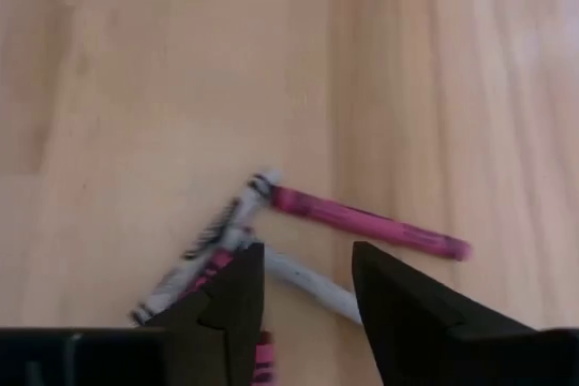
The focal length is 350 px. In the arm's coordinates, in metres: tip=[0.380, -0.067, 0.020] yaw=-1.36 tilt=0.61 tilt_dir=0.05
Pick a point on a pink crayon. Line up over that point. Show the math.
Pink crayon: pixel (369, 227)
Spot straight below the gripper: (300, 259)
Gap right in the image ≈ 0.026 m
Gap up in the image ≈ 0.013 m
Image right, in the arm's axes = (cos(yaw), sin(yaw)) = (cos(-1.36), sin(-1.36)) = (0.209, -0.978)
Image up, in the arm's axes = (-sin(yaw), cos(yaw)) = (0.978, 0.209)
Move = gap right × image right + gap up × image up = 0.026 × (0.209, -0.978) + 0.013 × (0.978, 0.209) = (0.018, -0.023) m
Target = tip + move = (0.380, -0.067) + (0.018, -0.023) = (0.398, -0.090) m
Length of the move = √(0.018² + (-0.023)²) = 0.029 m
Already lined up (within 0.02 m)? 0.029 ≥ 0.02, so no
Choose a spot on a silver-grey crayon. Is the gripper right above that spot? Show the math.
Silver-grey crayon: pixel (298, 276)
Spot straight below the gripper: (300, 259)
Gap right in the image ≈ 0.000 m
Gap up in the image ≈ -0.006 m
Image right, in the arm's axes = (cos(yaw), sin(yaw)) = (cos(-1.36), sin(-1.36)) = (0.209, -0.978)
Image up, in the arm's axes = (-sin(yaw), cos(yaw)) = (0.978, 0.209)
Move = gap right × image right + gap up × image up = 0.000 × (0.209, -0.978) + (-0.006) × (0.978, 0.209) = (-0.006, -0.001) m
Target = tip + move = (0.380, -0.067) + (-0.006, -0.001) = (0.374, -0.068) m
Length of the move = √((-0.006)² + (-0.001)²) = 0.006 m
Lined up (within 0.02 m)? 0.006 < 0.02, so yes
